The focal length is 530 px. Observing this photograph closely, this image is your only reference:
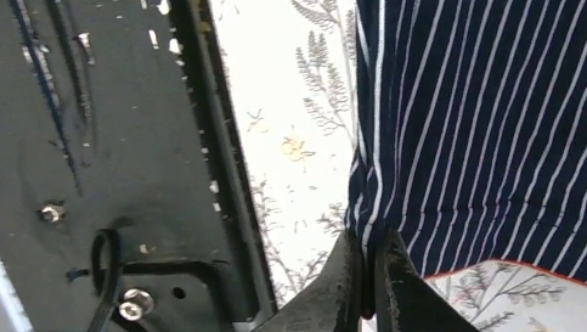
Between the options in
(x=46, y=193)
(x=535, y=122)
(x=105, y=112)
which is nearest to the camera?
(x=535, y=122)

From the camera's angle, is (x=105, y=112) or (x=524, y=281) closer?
(x=524, y=281)

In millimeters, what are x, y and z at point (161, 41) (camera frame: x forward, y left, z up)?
(205, 48, 46)

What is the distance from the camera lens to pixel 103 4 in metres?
0.21

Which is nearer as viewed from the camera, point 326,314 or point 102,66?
point 326,314

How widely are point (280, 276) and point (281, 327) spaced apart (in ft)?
0.50

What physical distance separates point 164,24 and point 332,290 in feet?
0.46

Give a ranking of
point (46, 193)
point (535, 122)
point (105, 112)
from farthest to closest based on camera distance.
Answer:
point (46, 193), point (105, 112), point (535, 122)

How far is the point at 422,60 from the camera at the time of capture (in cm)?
17.3

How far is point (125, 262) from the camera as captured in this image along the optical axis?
0.816ft

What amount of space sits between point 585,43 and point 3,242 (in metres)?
0.26

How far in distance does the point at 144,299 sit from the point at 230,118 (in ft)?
0.32

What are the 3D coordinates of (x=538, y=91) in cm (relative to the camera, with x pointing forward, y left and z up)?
(17.3, -8.5, 2.6)

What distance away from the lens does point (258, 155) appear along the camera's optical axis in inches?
8.36

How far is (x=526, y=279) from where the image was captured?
198 millimetres

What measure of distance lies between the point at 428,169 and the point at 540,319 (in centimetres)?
8.3

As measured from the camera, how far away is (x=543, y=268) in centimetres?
19.1

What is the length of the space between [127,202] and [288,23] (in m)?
0.11

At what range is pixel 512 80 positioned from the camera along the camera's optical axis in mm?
174

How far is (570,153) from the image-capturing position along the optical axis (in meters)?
0.18

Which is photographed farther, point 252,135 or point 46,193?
point 46,193

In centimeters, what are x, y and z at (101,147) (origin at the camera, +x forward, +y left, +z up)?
(22.9, 7.7, 0.7)

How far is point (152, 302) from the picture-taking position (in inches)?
9.72
